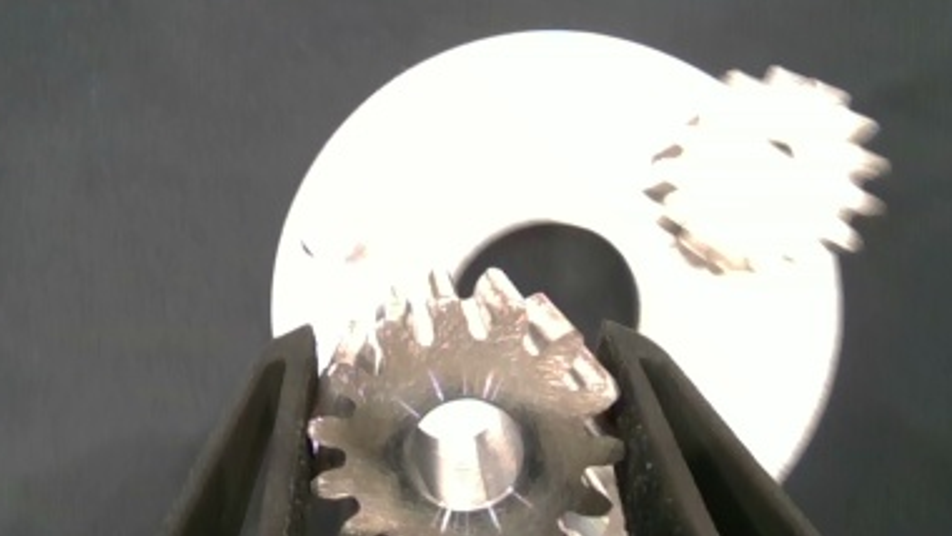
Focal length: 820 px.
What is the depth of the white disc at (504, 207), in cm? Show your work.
True size ≈ 13.5 cm
Endpoints: (316, 159), (838, 294)
Apparent size = √((838 − 316)² + (294 − 159)²) = 539 px
Depth = focal length × true size / apparent size = 820 × 13.5 / 539 = 20.5 cm
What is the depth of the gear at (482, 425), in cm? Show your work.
True size ≈ 3.6 cm
Endpoints: (351, 500), (598, 361)
Apparent size = √((598 − 351)² + (500 − 361)²) = 283 px
Depth = focal length × true size / apparent size = 820 × 3.6 / 283 = 10.4 cm
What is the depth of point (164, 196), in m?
0.221
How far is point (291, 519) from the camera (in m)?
0.088
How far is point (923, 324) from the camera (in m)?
0.202
